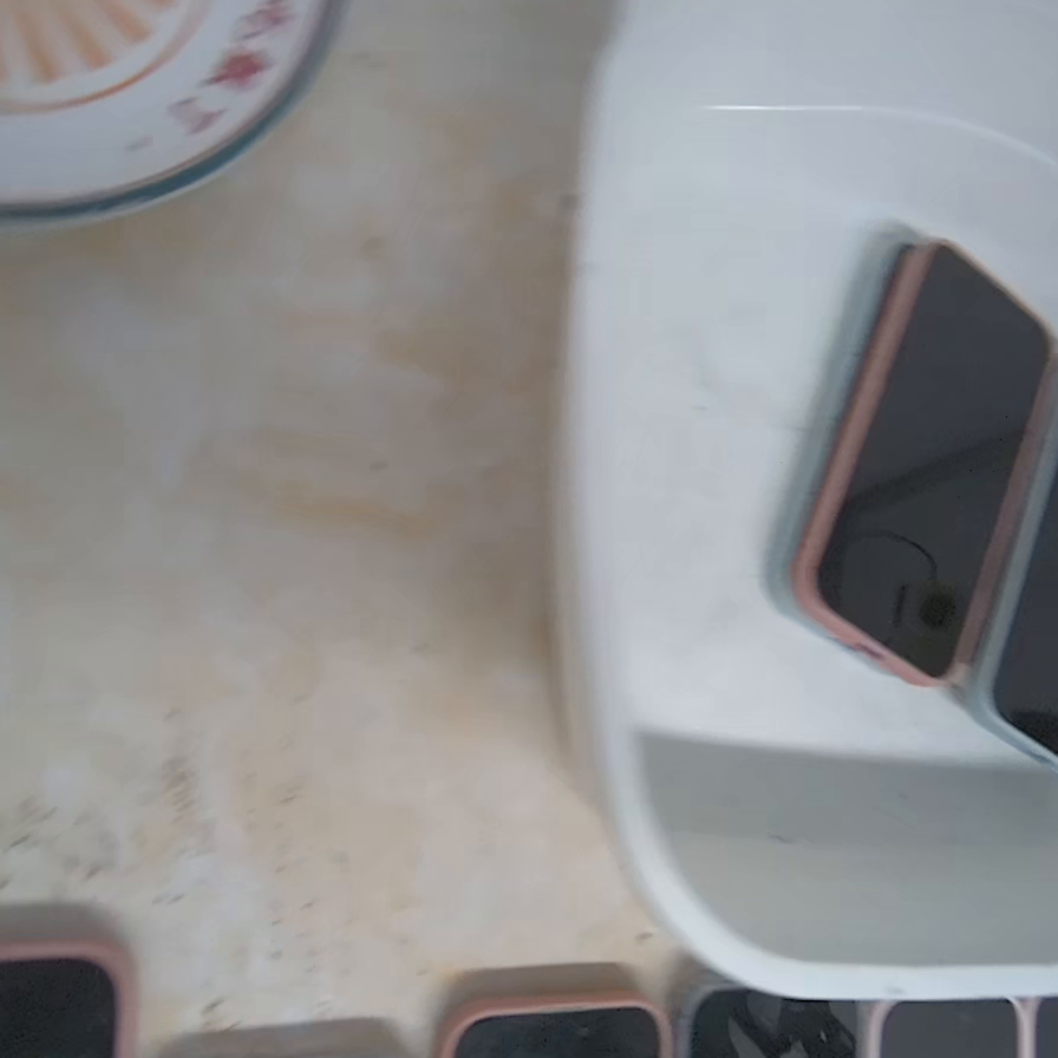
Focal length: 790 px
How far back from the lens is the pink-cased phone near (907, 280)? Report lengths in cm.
about 29.1 cm
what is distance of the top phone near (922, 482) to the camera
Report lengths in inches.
about 11.0 in
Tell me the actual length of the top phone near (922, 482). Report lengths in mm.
about 145 mm
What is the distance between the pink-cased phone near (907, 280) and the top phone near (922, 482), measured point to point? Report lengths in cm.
about 7.3 cm
